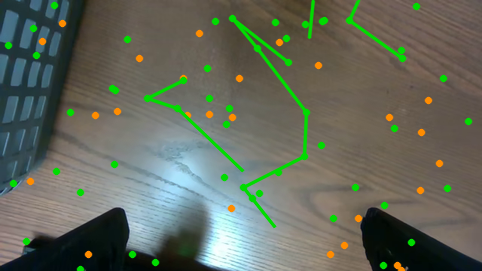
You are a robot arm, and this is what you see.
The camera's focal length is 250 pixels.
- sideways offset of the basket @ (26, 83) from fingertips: 21.2 cm left.
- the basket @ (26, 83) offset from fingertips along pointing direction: 16.6 cm.
